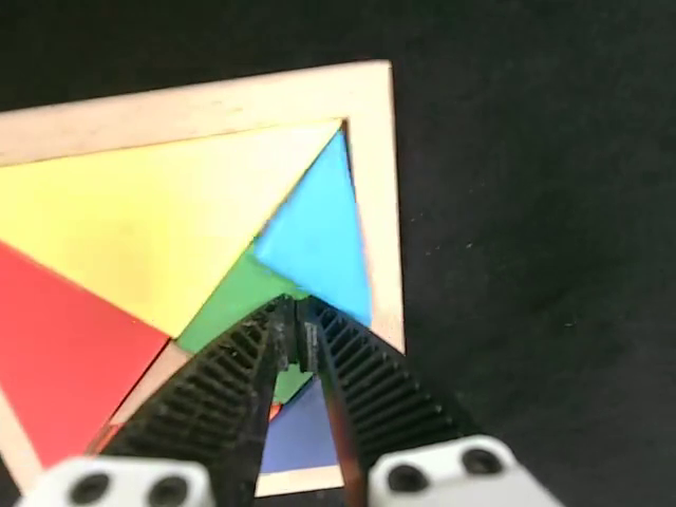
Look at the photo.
I need to know which of the yellow triangle @ (158, 227) and the spot at (420, 337) is farther from the camera.
the spot at (420, 337)

Which is nearer in depth, the spot at (204, 379) or the spot at (433, 203)?
the spot at (204, 379)

Which one is closer up, the spot at (586, 284) or the spot at (585, 45)?
the spot at (585, 45)

What's the camera's distance to the spot at (109, 324)? Roughly is fine.
5in

What's the z-distance of the spot at (132, 181) from the camera? Roughly is fine.
4in

